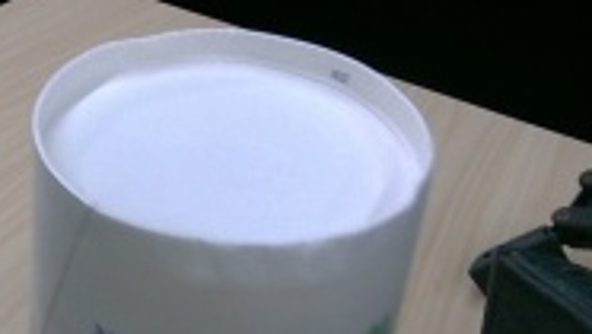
Operator: camera to the top cup near (224, 278) distance pls
(A) 0.084 metres
(B) 0.046 metres
Robot: A
Operator: How much extra depth does pixel (542, 186) have over pixel (211, 230)?
(A) 0.352 metres
(B) 0.189 metres
(C) 0.655 metres
Robot: A
Operator: What's the depth to pixel (30, 97)?
(A) 0.199 metres
(B) 0.428 metres
(C) 0.043 metres
(D) 0.092 metres
Robot: B
Operator: What's the camera's distance to pixel (536, 211)?
(A) 0.194 metres
(B) 0.418 metres
Robot: B
Operator: How far from pixel (463, 294) is the top cup near (224, 278)?
(A) 0.574 metres
(B) 0.285 metres
Robot: B
Operator: Find the real distance, not the image one, between pixel (542, 186) and pixel (211, 230).
(A) 0.195 metres
(B) 0.383 metres
Robot: B
Operator: Where along the depth axis is pixel (568, 157), counting from the camera?
(A) 0.468 metres
(B) 0.226 metres
(C) 0.109 metres
Robot: A
